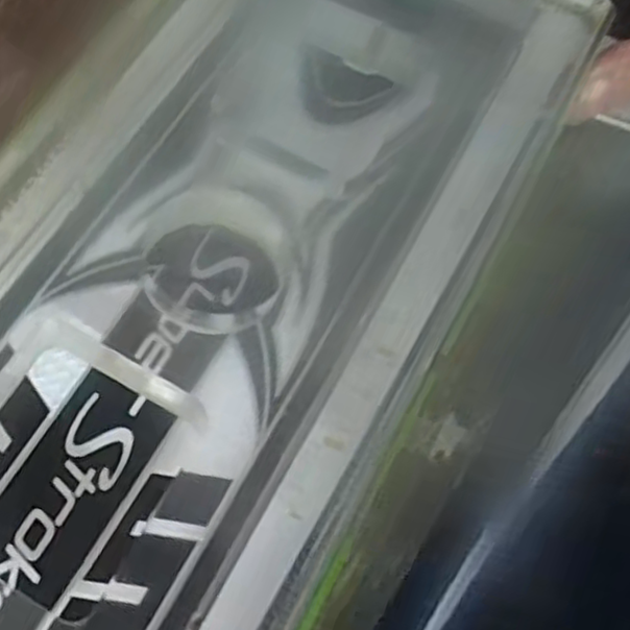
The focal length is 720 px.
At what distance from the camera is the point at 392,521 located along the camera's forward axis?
197 millimetres

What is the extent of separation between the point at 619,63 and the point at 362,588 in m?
0.185

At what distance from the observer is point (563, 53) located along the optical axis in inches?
10.56

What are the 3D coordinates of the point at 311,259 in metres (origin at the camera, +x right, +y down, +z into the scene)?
(-0.004, -0.015, 0.219)

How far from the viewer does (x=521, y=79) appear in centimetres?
26.3

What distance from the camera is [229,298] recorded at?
0.708 feet

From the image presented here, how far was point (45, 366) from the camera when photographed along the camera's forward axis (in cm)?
19.0

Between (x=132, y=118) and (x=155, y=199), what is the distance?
0.081 feet

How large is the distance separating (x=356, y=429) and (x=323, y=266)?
5.2 cm

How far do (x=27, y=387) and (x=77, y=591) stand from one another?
0.058 meters

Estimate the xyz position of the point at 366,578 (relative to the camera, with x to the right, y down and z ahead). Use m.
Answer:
(0.012, 0.070, 0.190)

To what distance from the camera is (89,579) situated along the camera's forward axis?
16.7 cm

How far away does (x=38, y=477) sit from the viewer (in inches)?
6.89

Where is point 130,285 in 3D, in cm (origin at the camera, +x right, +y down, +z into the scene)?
(-5.4, -0.8, 20.2)

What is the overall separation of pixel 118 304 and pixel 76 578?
77mm

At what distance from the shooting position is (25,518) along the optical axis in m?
0.169

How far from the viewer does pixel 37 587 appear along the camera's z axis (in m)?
0.162
